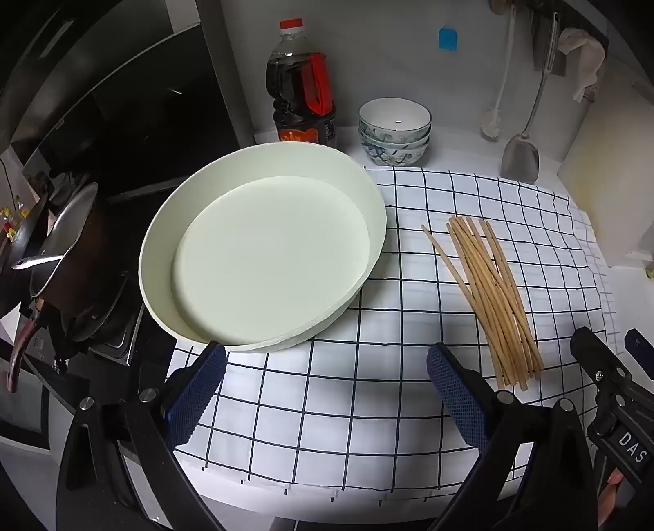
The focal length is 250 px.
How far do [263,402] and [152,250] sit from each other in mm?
225

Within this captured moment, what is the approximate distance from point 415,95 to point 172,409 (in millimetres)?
504

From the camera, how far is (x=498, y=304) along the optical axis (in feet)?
0.822

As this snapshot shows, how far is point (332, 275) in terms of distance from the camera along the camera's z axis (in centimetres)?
27.1

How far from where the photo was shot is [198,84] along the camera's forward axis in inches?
10.49

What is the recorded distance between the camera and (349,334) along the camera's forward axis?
0.258 m

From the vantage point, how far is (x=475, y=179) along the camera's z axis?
1.114 feet

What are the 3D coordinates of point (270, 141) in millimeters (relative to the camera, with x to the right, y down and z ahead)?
(-112, -261, 438)

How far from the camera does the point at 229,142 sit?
37.1 centimetres

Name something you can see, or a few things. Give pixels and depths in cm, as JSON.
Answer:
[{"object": "stove", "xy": [121, 333], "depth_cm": 26.7}]

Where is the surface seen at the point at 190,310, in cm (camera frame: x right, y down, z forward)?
(-15.9, 4.4, 25.9)

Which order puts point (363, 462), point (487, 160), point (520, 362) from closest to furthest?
1. point (363, 462)
2. point (520, 362)
3. point (487, 160)

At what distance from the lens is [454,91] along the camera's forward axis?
0.320m

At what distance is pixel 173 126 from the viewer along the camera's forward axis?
328 mm

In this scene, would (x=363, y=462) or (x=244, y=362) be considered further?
(x=244, y=362)

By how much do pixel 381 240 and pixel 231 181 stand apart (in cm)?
25.6

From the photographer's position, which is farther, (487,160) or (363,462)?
(487,160)

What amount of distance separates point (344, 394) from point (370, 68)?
1.557 feet
